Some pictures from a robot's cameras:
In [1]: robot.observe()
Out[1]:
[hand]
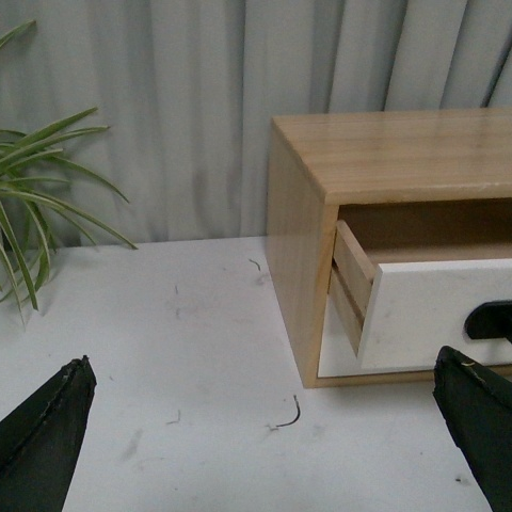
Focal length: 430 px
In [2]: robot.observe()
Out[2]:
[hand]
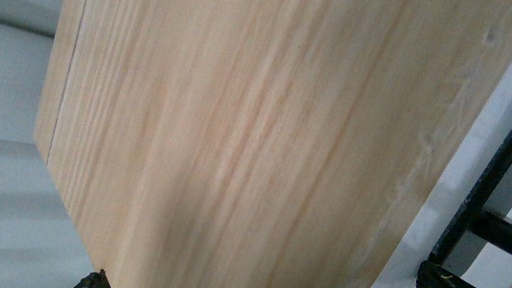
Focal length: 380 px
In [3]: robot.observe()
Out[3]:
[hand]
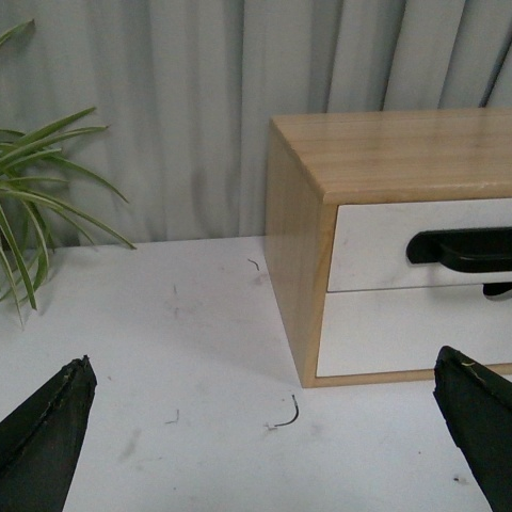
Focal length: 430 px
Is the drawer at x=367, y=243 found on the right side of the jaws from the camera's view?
Yep.
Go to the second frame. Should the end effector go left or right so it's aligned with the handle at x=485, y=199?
right
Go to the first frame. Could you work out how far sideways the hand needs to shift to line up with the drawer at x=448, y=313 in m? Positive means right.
0.137
